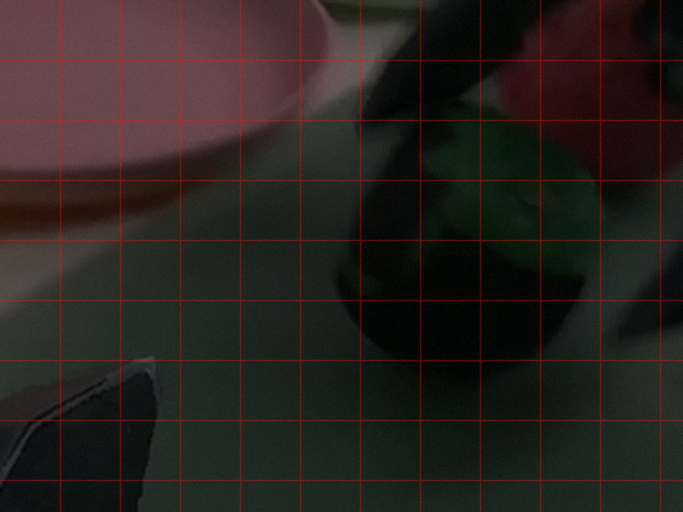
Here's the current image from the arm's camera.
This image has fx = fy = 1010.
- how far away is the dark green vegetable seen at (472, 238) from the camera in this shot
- I'd estimate 206 mm.
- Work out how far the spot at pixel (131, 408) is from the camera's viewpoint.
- That's 95 mm.
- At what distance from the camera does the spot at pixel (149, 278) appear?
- It's 267 mm away.
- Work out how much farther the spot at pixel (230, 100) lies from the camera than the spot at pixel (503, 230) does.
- Roughly 135 mm farther from the camera.
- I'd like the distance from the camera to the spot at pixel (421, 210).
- About 210 mm.
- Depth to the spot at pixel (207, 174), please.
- I'd say 306 mm.
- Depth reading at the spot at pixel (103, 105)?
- It's roughly 334 mm from the lens.
